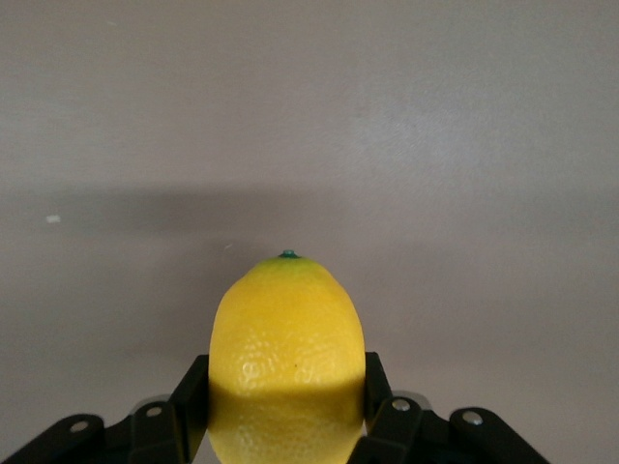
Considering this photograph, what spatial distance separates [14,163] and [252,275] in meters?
0.202

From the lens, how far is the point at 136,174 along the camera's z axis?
241mm

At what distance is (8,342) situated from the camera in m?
0.258

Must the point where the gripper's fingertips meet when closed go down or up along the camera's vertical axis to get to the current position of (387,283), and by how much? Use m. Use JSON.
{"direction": "up", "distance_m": 0.026}

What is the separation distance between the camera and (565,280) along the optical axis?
256mm

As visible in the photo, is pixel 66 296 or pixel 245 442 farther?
pixel 66 296

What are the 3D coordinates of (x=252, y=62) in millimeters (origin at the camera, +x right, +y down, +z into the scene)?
(-37, -106, 231)

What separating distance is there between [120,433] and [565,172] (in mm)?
279

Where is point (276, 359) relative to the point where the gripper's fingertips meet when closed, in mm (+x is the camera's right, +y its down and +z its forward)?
(-1, -20, -44)

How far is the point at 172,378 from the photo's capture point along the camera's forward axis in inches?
10.36

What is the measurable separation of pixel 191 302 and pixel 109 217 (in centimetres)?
7.7

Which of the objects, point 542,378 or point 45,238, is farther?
point 542,378

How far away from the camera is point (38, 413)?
0.266m

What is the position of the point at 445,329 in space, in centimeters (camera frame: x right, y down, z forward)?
(9.3, 6.7, 26.0)

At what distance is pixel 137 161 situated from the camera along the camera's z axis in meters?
0.240

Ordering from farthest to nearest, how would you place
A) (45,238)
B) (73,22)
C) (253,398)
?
1. (45,238)
2. (73,22)
3. (253,398)

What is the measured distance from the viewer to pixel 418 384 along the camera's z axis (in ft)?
0.874

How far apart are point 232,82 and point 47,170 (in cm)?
13.3

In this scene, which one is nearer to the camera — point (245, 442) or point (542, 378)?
point (245, 442)

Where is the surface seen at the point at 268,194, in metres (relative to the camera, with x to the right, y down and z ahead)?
(-0.028, -0.025, 0.244)

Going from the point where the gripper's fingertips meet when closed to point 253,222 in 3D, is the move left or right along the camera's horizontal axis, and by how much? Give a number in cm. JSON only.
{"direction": "left", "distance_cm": 2.7}

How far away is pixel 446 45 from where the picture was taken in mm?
231

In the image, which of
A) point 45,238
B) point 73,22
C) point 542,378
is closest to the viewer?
point 73,22

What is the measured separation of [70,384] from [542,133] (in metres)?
0.364

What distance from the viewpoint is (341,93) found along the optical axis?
234 mm

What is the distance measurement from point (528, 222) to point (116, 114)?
277 mm

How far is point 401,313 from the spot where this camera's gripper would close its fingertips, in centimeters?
11.9
